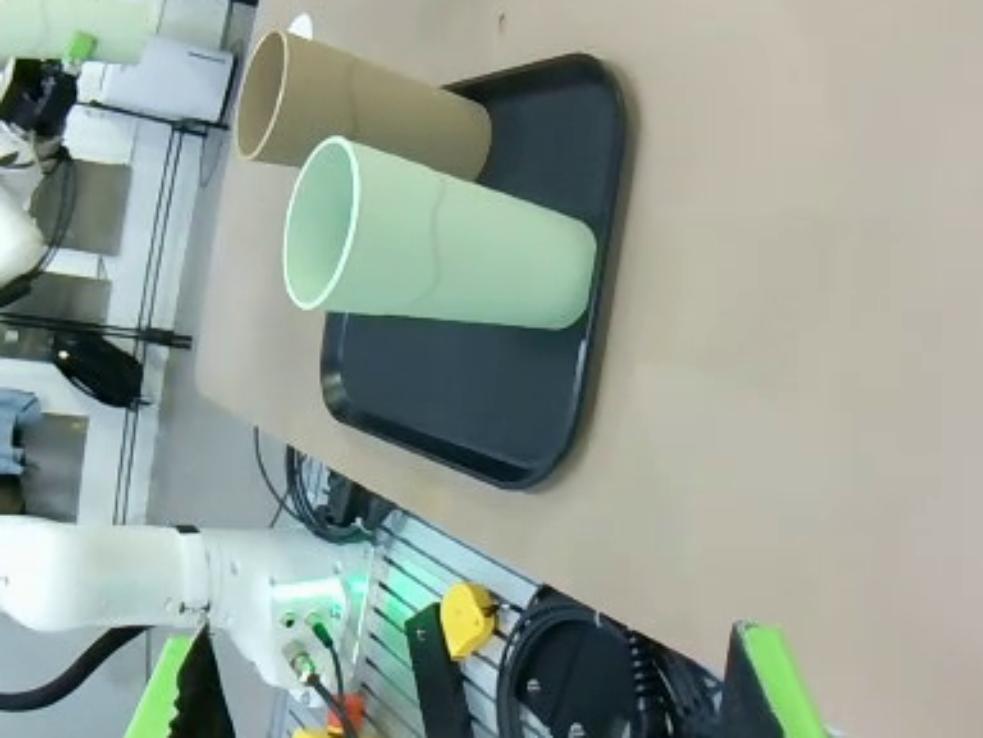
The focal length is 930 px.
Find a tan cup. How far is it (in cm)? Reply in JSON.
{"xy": [311, 90], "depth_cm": 53.2}
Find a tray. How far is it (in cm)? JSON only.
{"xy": [487, 398], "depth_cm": 59.3}
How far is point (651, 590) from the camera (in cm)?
45.7
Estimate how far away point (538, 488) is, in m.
0.541
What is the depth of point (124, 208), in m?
3.997
